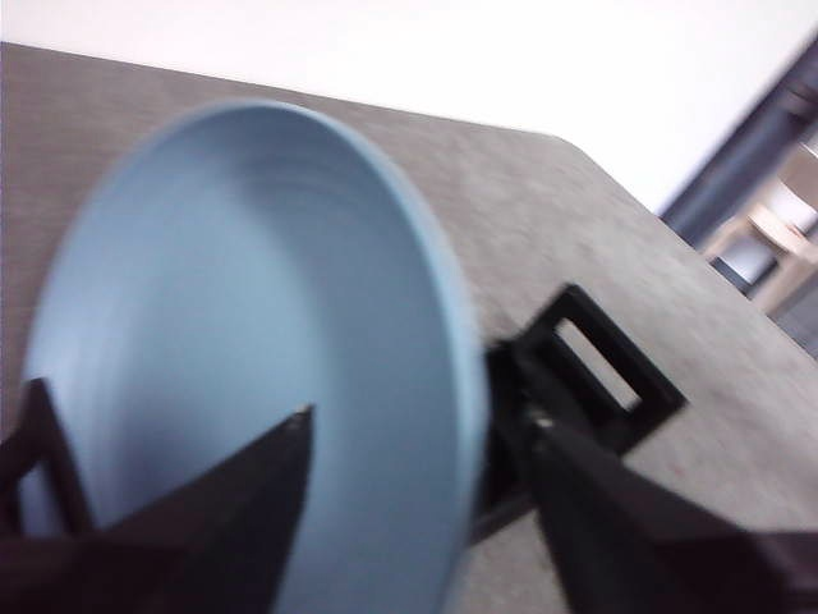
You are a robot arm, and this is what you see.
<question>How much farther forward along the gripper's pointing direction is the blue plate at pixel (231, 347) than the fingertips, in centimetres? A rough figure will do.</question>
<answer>8 cm</answer>
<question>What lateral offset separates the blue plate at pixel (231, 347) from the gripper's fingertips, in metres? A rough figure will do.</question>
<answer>0.07 m to the left</answer>
